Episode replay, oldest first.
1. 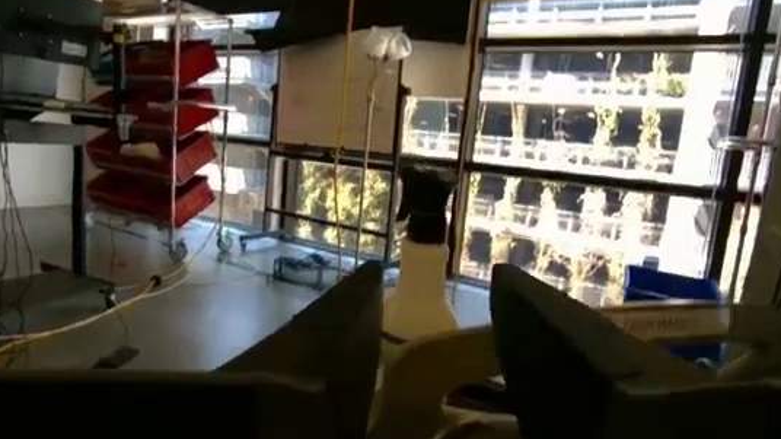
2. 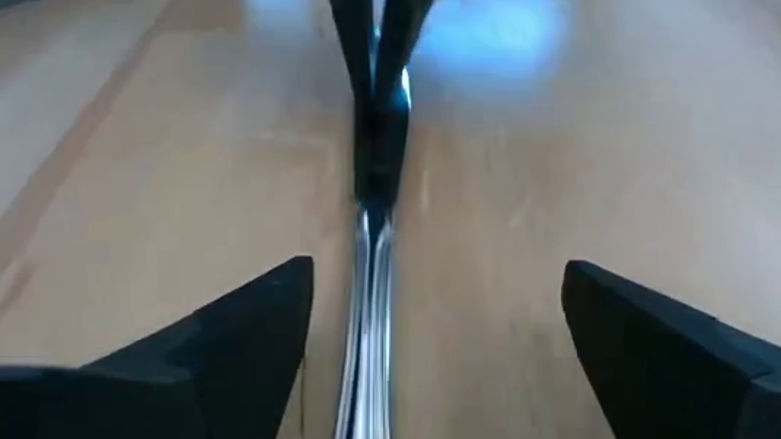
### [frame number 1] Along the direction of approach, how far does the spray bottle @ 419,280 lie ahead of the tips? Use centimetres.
24.5 centimetres

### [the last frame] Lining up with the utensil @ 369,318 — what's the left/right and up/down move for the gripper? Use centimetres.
1.7 centimetres left, 1.3 centimetres down

